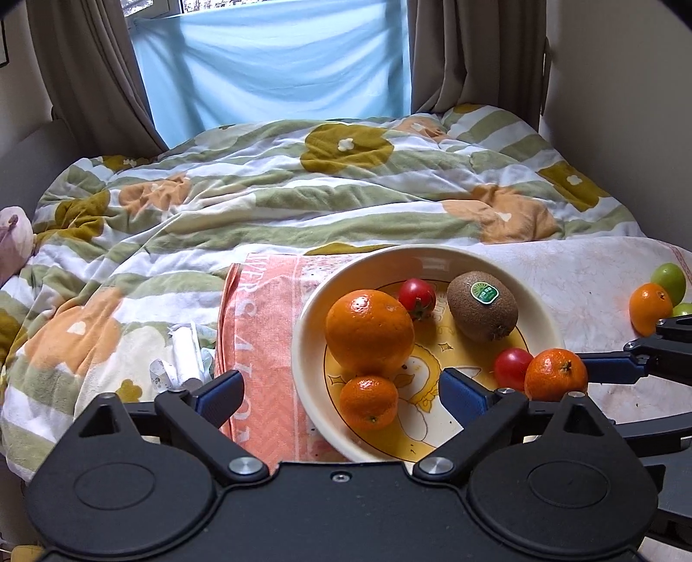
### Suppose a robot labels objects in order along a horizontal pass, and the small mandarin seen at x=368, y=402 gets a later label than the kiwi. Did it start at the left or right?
right

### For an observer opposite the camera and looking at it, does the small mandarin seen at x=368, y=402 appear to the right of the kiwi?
yes

